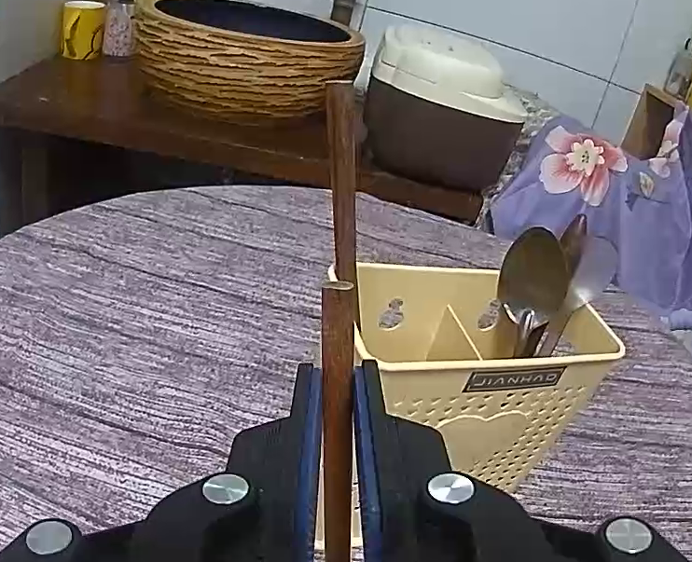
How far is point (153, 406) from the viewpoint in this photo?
359 mm

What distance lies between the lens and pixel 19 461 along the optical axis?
0.957 ft

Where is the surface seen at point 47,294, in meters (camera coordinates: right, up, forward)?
(-0.238, -0.015, 0.413)

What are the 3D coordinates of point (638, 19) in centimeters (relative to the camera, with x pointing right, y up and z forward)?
(68.1, 58.9, 109.4)

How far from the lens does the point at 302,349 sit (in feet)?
1.455

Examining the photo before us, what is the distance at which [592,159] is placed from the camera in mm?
799

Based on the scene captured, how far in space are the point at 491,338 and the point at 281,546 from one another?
26.2cm

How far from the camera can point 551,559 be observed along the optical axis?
0.066 m

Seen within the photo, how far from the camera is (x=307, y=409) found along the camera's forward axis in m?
0.103

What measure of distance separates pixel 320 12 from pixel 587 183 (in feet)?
2.153

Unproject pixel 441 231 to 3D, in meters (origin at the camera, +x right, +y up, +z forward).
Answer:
(0.114, 0.058, 0.672)

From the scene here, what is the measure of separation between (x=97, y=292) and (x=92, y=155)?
0.548 meters

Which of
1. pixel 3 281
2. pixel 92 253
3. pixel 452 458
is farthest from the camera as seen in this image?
pixel 92 253

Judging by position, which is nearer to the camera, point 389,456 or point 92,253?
point 389,456

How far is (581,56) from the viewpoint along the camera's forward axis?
1149 millimetres

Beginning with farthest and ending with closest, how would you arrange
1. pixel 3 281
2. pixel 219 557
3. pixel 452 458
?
pixel 3 281, pixel 452 458, pixel 219 557

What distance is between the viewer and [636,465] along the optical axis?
0.408m

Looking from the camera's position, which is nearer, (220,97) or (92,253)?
(92,253)

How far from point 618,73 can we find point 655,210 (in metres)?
0.511

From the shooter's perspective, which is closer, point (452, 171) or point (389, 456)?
point (389, 456)

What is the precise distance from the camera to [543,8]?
109.0 cm

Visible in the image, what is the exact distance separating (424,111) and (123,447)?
56.8 cm

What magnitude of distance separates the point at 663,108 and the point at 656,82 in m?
0.094
